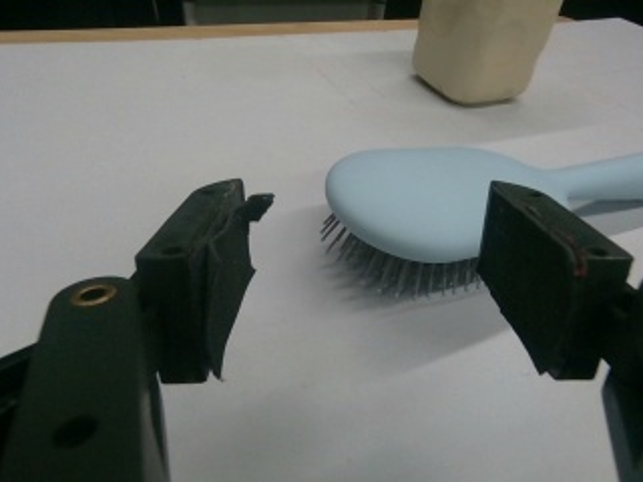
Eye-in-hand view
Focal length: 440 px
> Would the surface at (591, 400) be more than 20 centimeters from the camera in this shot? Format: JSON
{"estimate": false}
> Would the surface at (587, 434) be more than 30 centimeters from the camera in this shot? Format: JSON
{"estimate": false}
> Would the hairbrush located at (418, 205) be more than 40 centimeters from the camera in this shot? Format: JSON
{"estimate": false}
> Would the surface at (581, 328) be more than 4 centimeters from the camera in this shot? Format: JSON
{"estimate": true}
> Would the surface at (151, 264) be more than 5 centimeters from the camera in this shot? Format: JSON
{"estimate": true}
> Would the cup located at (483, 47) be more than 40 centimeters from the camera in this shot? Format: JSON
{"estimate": false}
